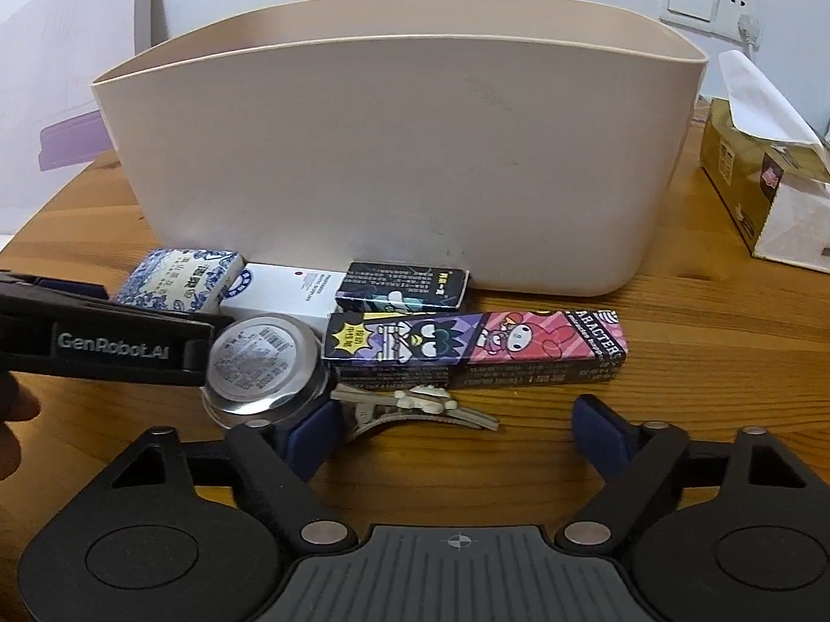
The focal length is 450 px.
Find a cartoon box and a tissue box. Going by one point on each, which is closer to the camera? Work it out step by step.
Cartoon box: at (491, 347), depth ≈ 15.8 cm
Tissue box: at (792, 215), depth ≈ 21.2 cm
Comparison: 15.8 < 21.2
Answer: cartoon box
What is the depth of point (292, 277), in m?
0.196
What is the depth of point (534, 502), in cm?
13.8
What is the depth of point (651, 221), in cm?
17.1
